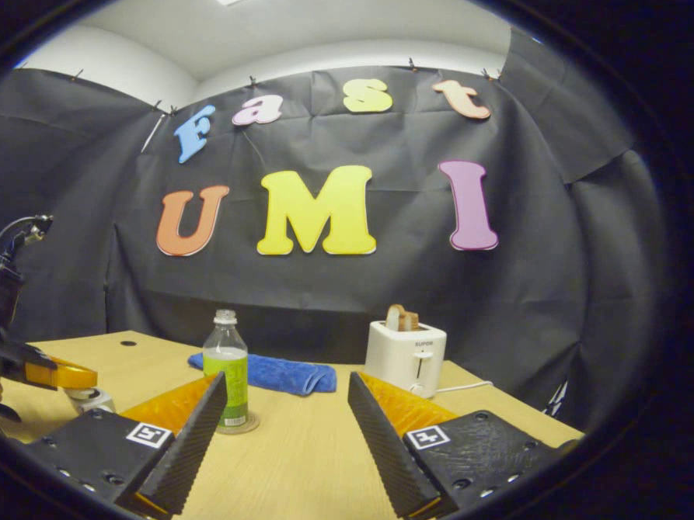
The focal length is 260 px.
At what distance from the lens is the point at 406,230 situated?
66.9 centimetres

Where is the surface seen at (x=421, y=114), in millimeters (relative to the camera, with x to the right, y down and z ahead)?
(317, -609, 757)

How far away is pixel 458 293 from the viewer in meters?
0.624

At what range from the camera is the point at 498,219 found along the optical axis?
61.1 cm

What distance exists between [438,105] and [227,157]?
2.946 ft

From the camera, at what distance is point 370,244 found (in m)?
0.682

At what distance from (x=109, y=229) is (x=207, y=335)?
32.88 inches

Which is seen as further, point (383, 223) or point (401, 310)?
point (383, 223)

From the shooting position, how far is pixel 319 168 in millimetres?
761

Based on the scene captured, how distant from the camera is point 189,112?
1003 millimetres

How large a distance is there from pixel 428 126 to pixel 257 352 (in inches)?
40.78

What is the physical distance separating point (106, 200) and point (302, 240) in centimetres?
108.6

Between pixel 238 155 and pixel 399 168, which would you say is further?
pixel 238 155

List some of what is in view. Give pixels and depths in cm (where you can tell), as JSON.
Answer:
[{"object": "teapot", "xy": [92, 400]}, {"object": "toaster", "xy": [407, 355], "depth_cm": 40.3}, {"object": "blue towel", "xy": [270, 374], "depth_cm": 47.9}, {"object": "desk", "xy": [290, 461]}, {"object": "water bottle", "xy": [228, 369]}, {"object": "coaster", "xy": [251, 424], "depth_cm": 28.4}]

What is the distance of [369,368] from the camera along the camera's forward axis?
21.11 inches

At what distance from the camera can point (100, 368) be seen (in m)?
0.312

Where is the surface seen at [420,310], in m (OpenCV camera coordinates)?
(0.203, 0.150, 0.638)

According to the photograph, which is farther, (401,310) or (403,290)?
(403,290)
